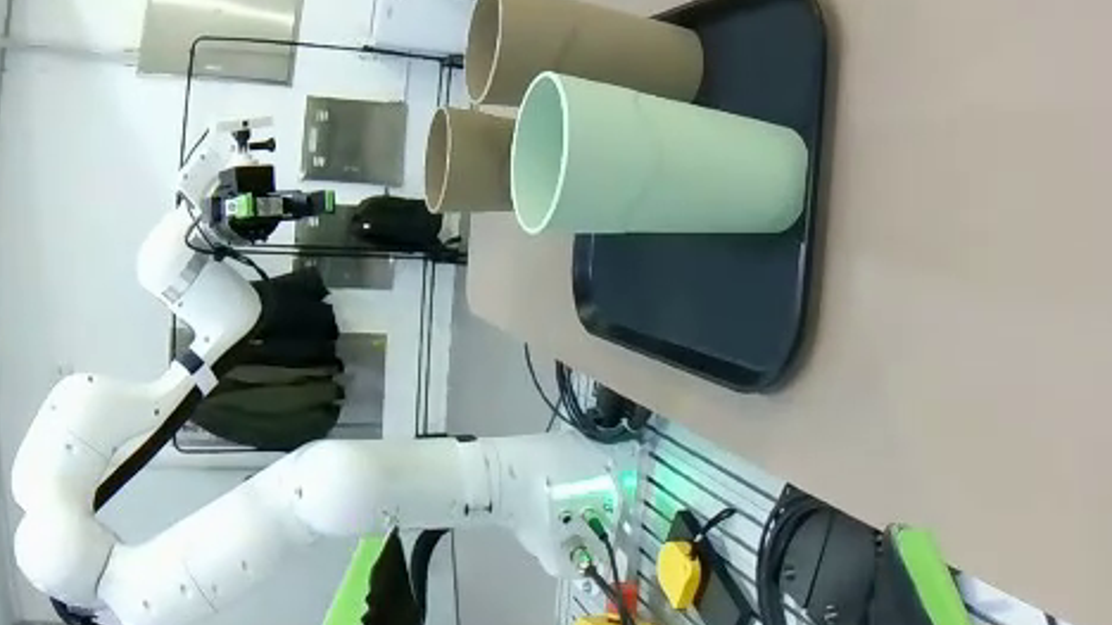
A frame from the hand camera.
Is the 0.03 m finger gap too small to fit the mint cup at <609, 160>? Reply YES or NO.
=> YES
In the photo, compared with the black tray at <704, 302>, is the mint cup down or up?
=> up
